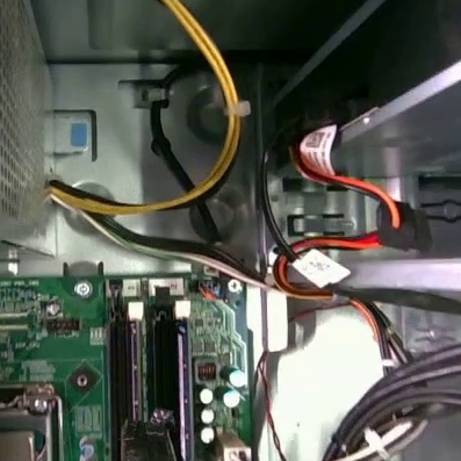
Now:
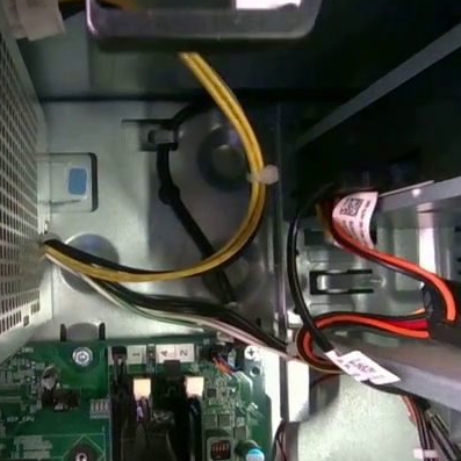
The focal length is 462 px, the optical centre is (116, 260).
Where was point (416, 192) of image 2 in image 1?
[366, 120]
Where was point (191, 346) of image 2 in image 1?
[180, 281]
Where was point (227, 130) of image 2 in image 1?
[212, 89]
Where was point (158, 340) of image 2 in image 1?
[151, 276]
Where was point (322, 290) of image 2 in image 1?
[299, 232]
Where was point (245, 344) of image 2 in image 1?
[229, 277]
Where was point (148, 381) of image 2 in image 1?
[141, 304]
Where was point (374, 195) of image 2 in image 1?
[333, 128]
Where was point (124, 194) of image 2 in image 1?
[120, 147]
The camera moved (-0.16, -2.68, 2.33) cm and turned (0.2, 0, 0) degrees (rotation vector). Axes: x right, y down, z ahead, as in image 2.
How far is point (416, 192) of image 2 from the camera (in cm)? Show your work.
In image 1: (366, 120)
Lens distortion: small
Without the rotation = (366, 120) rotated by (-0.2, 0, 0) degrees = (366, 122)
Parallax in y = 122 - 192 = -70 px
Pixels from centre = 122 - 260 = -138 px
Depth = (focal length × move down - pixels from centre × move ahead) / parallax = (462 × (-2.68) - (-138) × 2.33) / (-70) = (-1238.16 - (-321.54)) / (-70) = -916.62 / (-70) = 13.1 cm
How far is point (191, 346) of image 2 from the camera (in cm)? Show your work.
In image 1: (180, 281)
Lens distortion: small
Without the rotation = (180, 281) rotated by (-0.2, 0, 0) degrees = (180, 283)
Parallax in y = 283 - 346 = -63 px
Pixels from centre = 283 - 260 = 23 px
Depth = (focal length × move down - pixels from centre × move ahead) / parallax = (462 × (-2.68) - 23 × 2.33) / (-63) = (-1238.16 - 53.59) / (-63) = -1291.75 / (-63) = 20.5 cm
